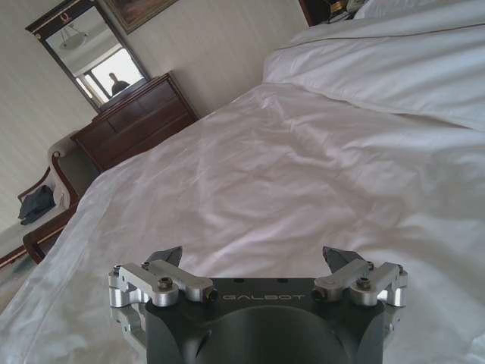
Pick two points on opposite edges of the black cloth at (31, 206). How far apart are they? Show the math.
Physical size ≈ 42.1 cm
Edge pixels: (18, 216), (52, 194)
Size in the image = √((52 - 18)² + (216 - 194)²) = 40 px
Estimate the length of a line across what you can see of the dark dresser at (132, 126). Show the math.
Physical size ≈ 112.2 cm
Edge pixels: (88, 155), (182, 95)
Size in the image = √((182 - 88)² + (155 - 95)²) = 112 px
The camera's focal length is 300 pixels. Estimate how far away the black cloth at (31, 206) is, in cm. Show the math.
Distance = focal length · physical size / size in the image = 300 · 42.1 / 40 = 315.8 cm
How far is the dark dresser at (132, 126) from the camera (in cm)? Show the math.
Distance = focal length · physical size / size in the image = 300 · 112.2 / 112 = 300.5 cm
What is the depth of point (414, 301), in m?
0.284
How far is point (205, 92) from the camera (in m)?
3.334
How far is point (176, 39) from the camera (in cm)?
309.0
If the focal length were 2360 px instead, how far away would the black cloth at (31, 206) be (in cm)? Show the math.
Distance = focal length · physical size / size in the image = 2360 · 42.1 / 40 = 2483.9 cm
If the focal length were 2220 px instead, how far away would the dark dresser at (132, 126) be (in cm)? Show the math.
Distance = focal length · physical size / size in the image = 2220 · 112.2 / 112 = 2224.0 cm
